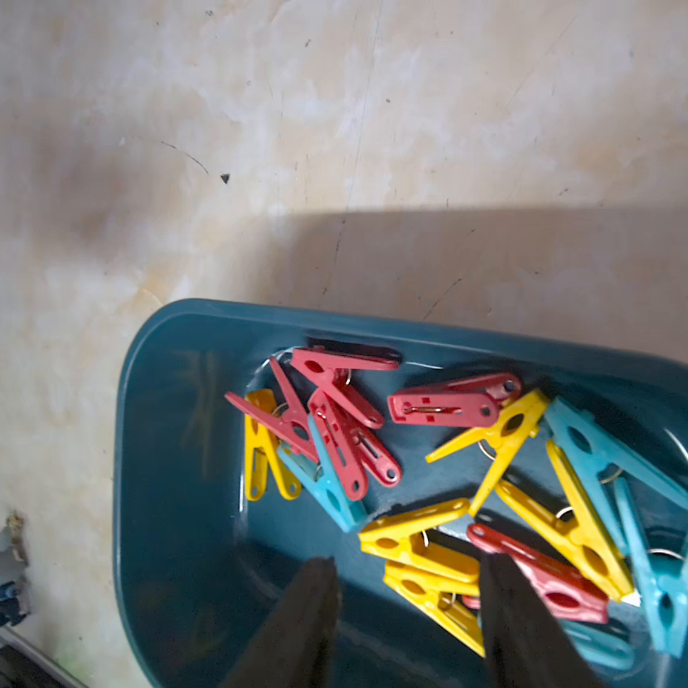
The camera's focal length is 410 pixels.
How do I get my jaws over to the red clothespin at [466, 402]? Need all three directions. Reply in plain English. Answer: Getting the fingertips onto the red clothespin at [466, 402] requires moving 2.5 centimeters to the right, 0.0 centimeters up and 7.6 centimeters forward.
Quick one: lateral offset from the jaws to the yellow A-shaped plastic clothespin at [425, 588]? Reply in plain English. Answer: The lateral move that lines the hand up with the yellow A-shaped plastic clothespin at [425, 588] is 1.0 centimeters to the right.
In the approach direction, what's the distance between the fingertips and the yellow A-shaped plastic clothespin at [425, 588]? Reply in plain English. Answer: Counting only the direction the gripper points, the yellow A-shaped plastic clothespin at [425, 588] is ahead of the jaw tips by 5.6 centimeters.
